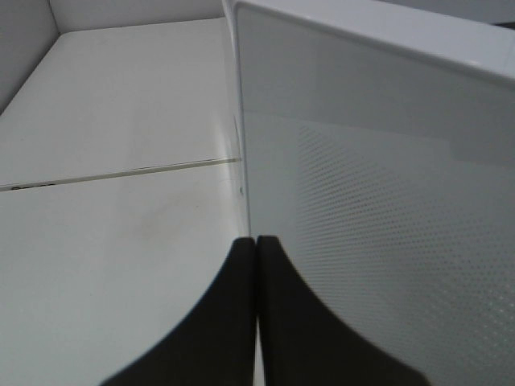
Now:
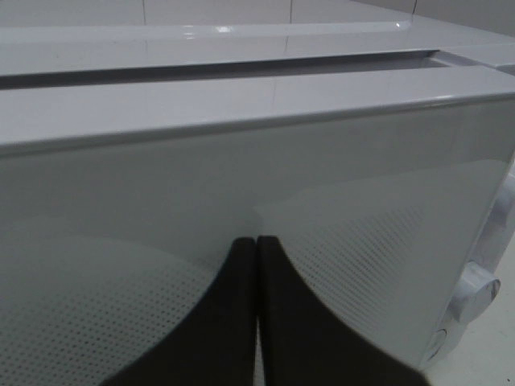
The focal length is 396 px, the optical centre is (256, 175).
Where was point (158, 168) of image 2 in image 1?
out of view
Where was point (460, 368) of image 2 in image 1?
out of view
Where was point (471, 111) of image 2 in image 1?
out of view
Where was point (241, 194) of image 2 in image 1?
out of view
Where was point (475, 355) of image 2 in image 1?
out of view
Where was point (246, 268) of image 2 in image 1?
on the gripper
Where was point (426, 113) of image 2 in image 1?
out of view
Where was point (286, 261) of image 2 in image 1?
on the gripper
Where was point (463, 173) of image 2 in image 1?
out of view
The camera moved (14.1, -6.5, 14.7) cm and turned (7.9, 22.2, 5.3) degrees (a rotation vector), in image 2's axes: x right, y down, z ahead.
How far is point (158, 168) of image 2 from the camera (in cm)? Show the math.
Match in image 1: out of view, so can't triangulate
Depth ≈ 10.1 cm
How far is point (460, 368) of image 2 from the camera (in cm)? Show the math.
Match in image 1: out of view, so can't triangulate
Depth ≈ 33.3 cm
